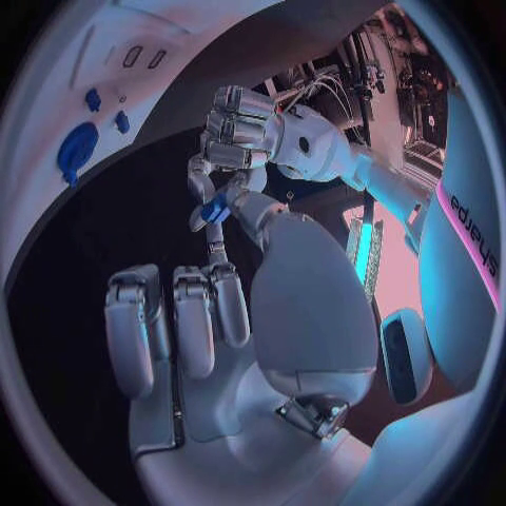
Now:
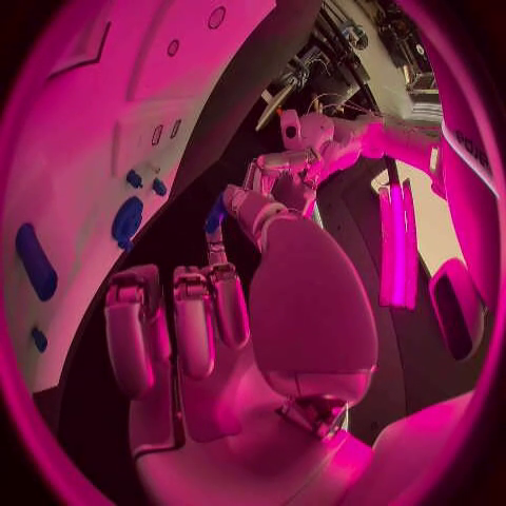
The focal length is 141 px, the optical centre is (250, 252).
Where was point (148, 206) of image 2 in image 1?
[104, 140]
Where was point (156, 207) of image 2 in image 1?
[115, 146]
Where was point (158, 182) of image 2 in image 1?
[122, 116]
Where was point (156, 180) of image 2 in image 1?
[121, 113]
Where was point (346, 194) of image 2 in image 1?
[316, 213]
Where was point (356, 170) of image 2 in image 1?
[332, 196]
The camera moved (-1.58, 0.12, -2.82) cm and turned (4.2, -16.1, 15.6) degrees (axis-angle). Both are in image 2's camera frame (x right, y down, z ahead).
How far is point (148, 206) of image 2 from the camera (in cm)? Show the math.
Match in image 1: (104, 140)
Lens distortion: too large to triangulate
Depth: about 22.2 cm
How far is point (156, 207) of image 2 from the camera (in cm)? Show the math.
Match in image 1: (115, 146)
Lens distortion: too large to triangulate
Depth: about 26.8 cm
